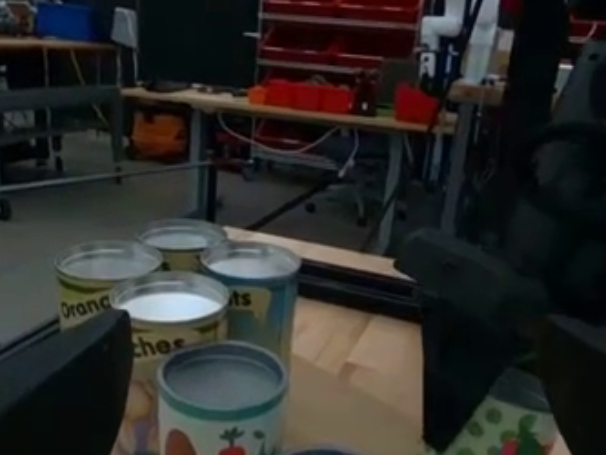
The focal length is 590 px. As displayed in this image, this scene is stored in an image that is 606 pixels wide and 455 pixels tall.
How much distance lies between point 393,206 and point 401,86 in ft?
2.324

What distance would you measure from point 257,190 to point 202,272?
3870mm

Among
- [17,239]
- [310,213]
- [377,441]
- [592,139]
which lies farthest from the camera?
[310,213]

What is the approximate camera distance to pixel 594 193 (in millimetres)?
244

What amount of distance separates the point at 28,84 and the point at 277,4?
1740mm

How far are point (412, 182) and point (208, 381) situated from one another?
10.754 feet

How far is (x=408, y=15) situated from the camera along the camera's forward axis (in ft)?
12.025

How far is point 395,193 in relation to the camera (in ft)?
11.035

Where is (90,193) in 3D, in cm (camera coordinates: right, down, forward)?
(-145.4, -22.9, 400.7)

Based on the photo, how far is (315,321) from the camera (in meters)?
0.641

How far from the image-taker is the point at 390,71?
3.165m

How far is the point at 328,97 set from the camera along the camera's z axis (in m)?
3.148

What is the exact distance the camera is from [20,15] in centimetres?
377.5

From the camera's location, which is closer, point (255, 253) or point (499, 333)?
point (499, 333)

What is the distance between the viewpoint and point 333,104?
3.152 metres

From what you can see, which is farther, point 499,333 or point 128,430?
point 128,430

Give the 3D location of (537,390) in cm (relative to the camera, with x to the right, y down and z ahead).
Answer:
(10.3, 7.2, 25.8)

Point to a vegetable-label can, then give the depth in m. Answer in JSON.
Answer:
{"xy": [222, 439], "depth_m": 0.270}
